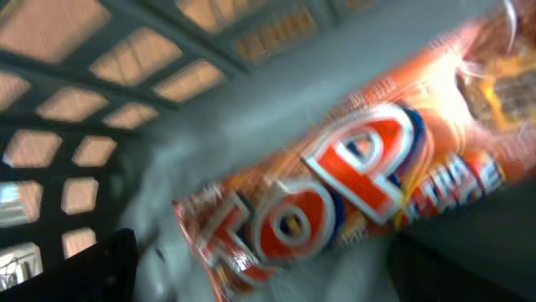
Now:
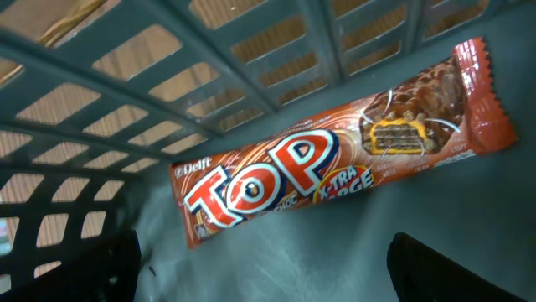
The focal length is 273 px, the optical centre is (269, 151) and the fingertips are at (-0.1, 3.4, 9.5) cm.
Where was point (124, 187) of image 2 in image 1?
[117, 148]
